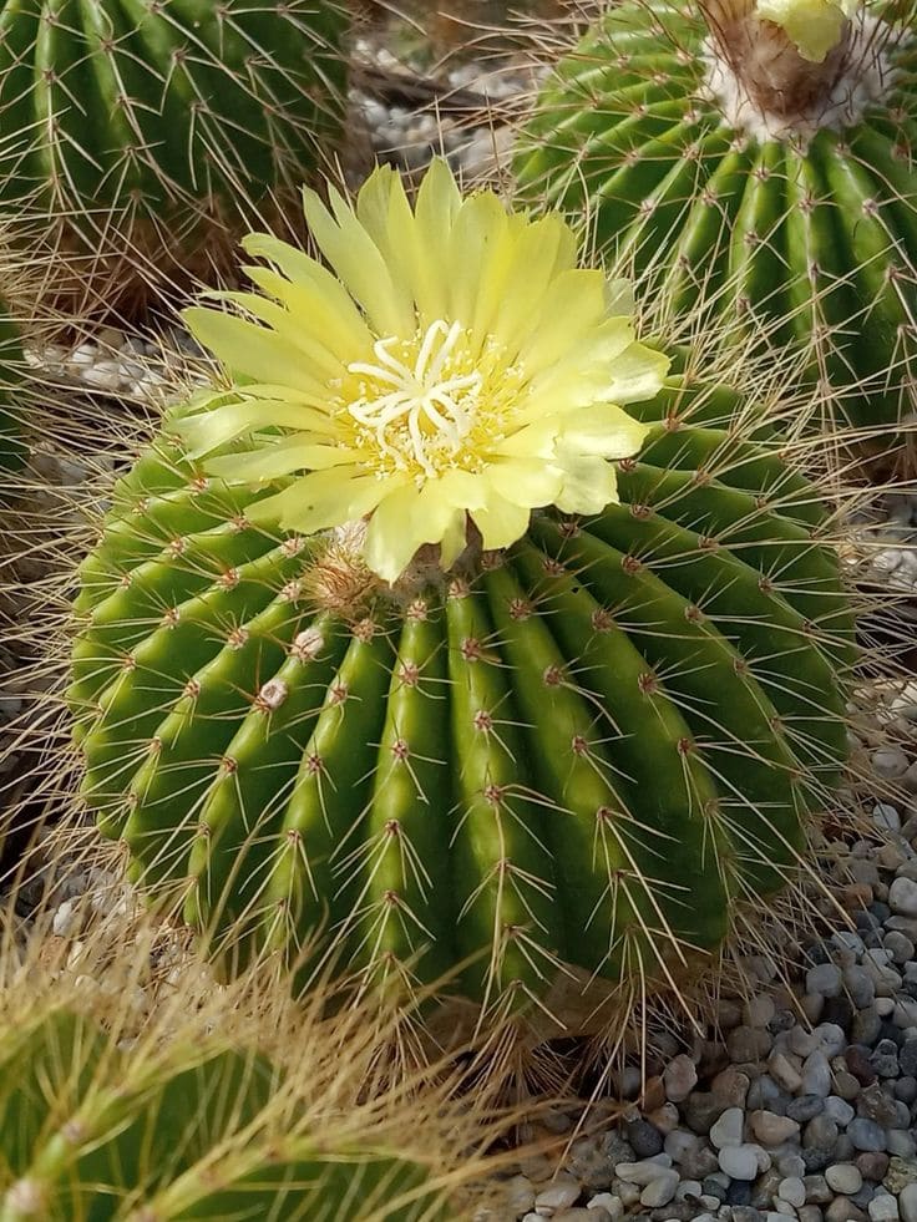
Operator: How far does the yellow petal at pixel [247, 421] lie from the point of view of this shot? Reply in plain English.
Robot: The yellow petal at pixel [247, 421] appears at a camera distance of 40.1cm.
